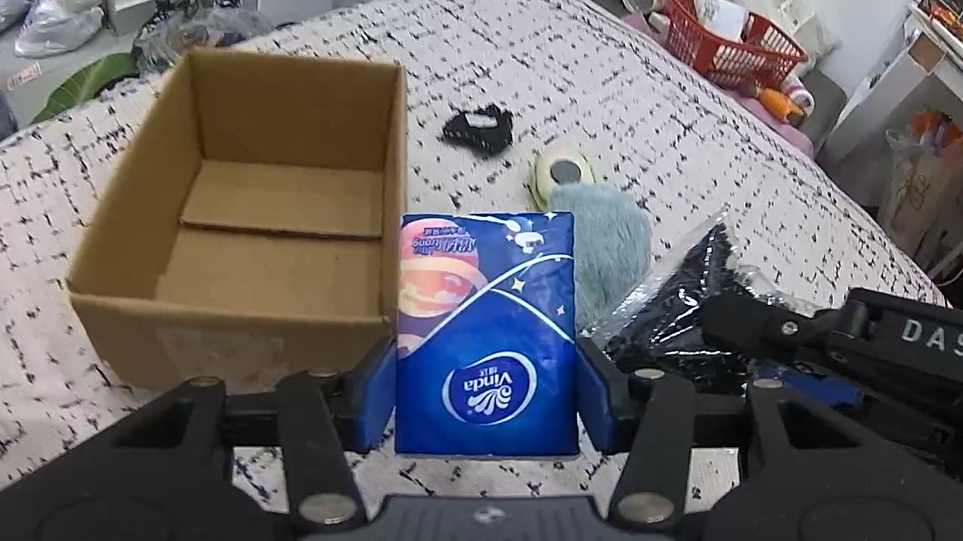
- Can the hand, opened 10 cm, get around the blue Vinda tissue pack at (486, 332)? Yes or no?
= Yes.
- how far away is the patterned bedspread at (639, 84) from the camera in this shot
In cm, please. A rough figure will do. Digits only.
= 58
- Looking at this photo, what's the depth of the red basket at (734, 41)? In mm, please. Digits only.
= 681
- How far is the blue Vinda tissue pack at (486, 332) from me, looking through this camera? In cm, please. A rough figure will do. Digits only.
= 13
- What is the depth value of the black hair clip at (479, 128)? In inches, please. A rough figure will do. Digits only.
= 18
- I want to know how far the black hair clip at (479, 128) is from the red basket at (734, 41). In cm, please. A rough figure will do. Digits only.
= 46
